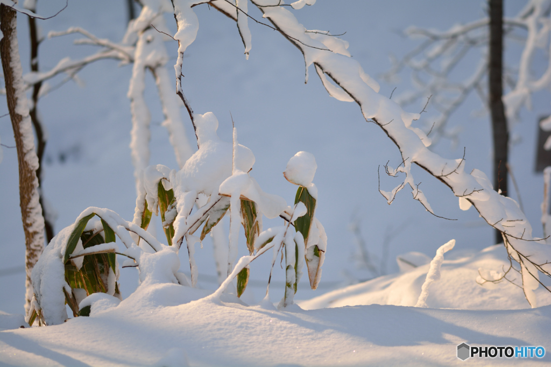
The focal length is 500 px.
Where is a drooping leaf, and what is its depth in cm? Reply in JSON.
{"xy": [90, 268], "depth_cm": 118.1}
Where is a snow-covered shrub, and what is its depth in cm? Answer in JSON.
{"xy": [180, 223], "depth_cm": 102.0}
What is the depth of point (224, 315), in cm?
87.3
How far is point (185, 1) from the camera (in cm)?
108.5
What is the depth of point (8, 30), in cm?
138.9
